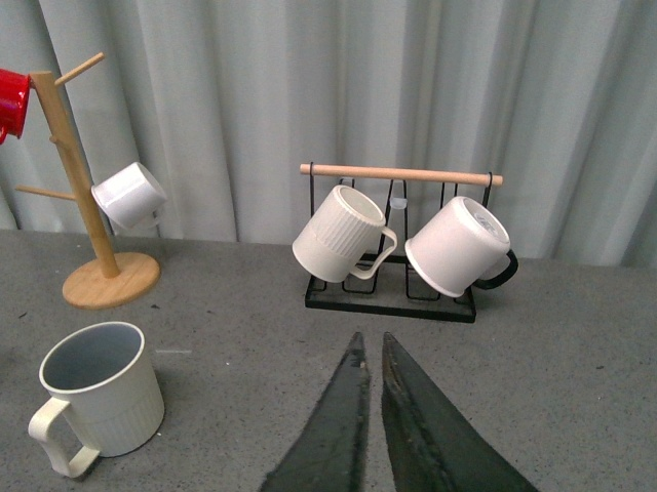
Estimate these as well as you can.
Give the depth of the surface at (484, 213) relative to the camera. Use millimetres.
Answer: The surface at (484, 213) sits about 480 millimetres away.
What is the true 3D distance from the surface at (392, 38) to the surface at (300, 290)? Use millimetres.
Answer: Close to 359 millimetres.
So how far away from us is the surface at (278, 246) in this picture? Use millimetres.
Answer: Close to 688 millimetres.
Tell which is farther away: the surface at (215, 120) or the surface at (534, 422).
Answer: It would be the surface at (215, 120).
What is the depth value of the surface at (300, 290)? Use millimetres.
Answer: 584 millimetres, roughly.
